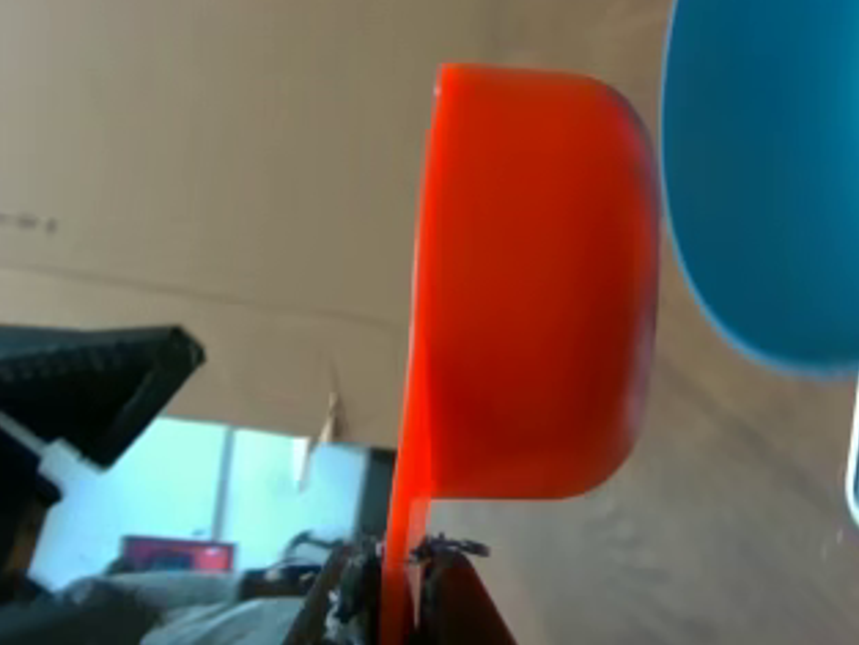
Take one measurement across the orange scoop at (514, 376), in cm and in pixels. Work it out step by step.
True size ≈ 2.9 cm
Opposite edges: (409, 365), (644, 390)
Size in pixels = √((644 - 409)² + (390 - 365)²) = 236 px
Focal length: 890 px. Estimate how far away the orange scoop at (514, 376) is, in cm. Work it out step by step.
Distance from the camera = focal length · true size / size in pixels = 890 · 2.9 / 236 = 10.9 cm
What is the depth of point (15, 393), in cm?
30.2
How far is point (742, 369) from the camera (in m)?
0.39
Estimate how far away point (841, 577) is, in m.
0.31
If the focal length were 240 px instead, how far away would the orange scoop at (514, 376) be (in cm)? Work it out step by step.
Distance from the camera = focal length · true size / size in pixels = 240 · 2.9 / 236 = 2.9 cm
